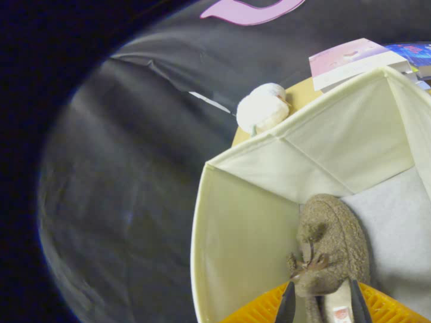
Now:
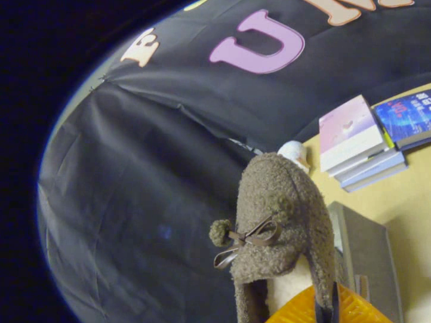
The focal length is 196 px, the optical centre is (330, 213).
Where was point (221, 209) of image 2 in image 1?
[171, 171]
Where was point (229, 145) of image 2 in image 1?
[191, 99]
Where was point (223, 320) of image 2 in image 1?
[179, 320]
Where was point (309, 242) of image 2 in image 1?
moved
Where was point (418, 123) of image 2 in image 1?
out of view
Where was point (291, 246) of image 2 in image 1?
moved
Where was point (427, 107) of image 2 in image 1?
out of view
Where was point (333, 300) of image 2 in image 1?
on the gripper
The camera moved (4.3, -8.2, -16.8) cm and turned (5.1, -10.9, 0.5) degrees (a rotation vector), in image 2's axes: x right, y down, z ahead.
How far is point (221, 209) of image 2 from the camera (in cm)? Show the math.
In image 1: (171, 171)
Lens distortion: too large to triangulate
Depth ≈ 72.1 cm
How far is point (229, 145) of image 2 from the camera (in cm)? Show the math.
In image 1: (191, 99)
Lens distortion: too large to triangulate
Depth ≈ 79.5 cm
